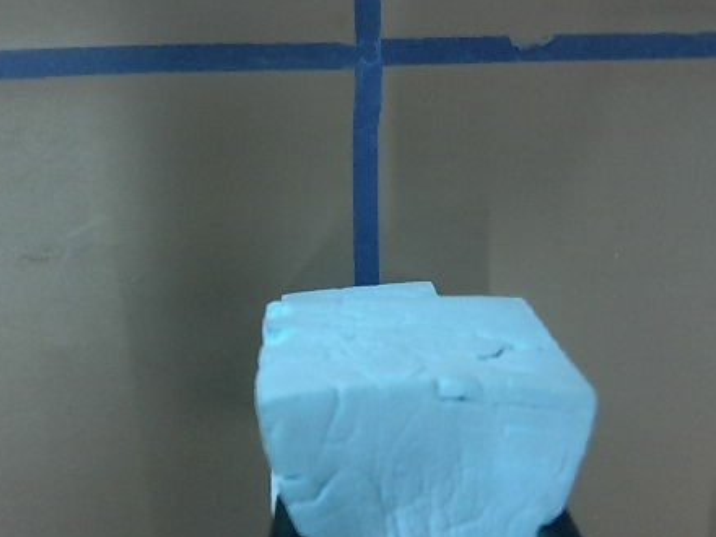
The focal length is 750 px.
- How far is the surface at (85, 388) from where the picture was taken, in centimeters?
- 30.4 centimeters or so.
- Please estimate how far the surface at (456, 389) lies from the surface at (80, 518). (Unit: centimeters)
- The distance is about 24.3 centimeters.
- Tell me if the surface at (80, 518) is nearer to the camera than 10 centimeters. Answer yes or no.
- no
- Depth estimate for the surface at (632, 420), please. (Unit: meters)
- Maybe 0.330 meters.
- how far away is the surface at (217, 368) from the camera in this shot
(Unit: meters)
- I'd say 0.307 meters.
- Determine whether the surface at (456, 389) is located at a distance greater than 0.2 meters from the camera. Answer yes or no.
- no
